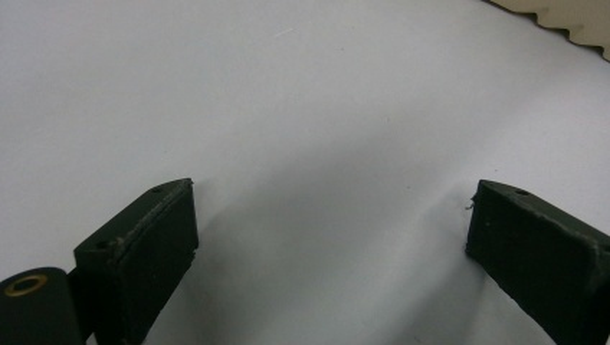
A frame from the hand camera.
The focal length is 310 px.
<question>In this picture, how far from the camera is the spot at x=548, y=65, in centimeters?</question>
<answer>14.2 centimeters</answer>
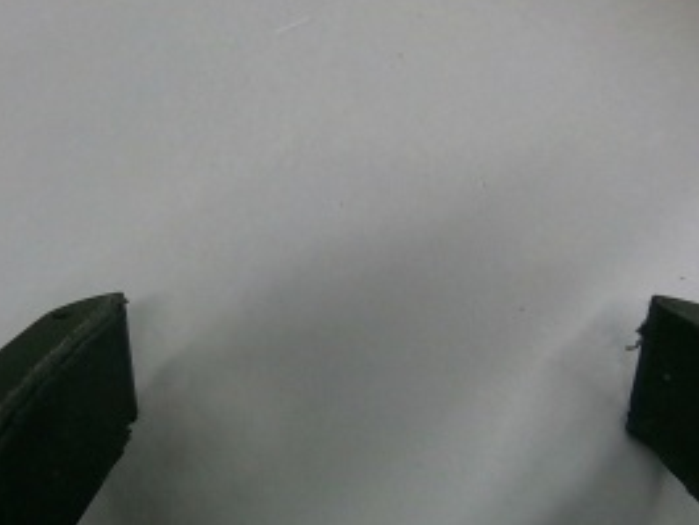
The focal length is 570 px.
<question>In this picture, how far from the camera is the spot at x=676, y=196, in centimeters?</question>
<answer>13.1 centimeters</answer>
